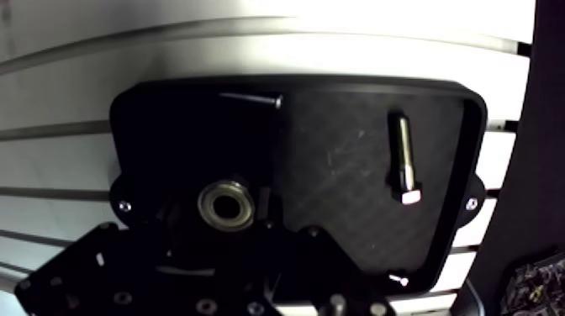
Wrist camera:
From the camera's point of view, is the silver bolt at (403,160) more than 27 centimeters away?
no
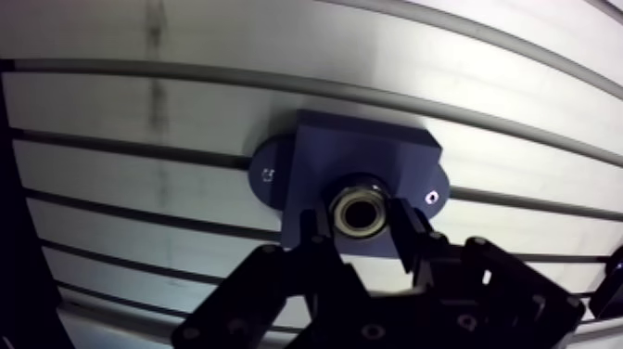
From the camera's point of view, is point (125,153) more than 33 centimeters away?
no
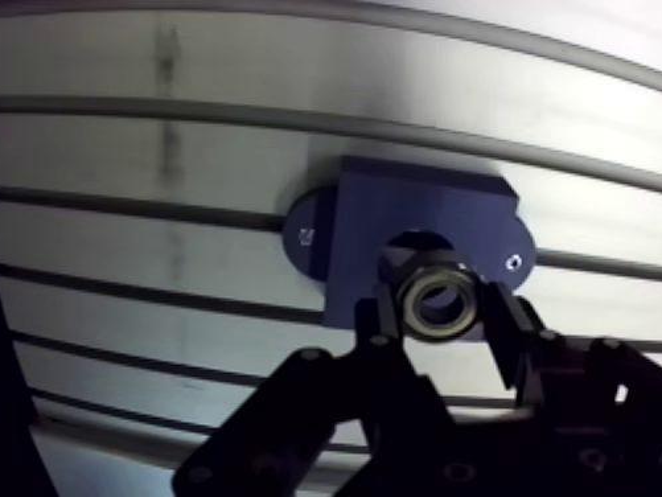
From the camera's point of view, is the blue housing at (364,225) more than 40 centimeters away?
no
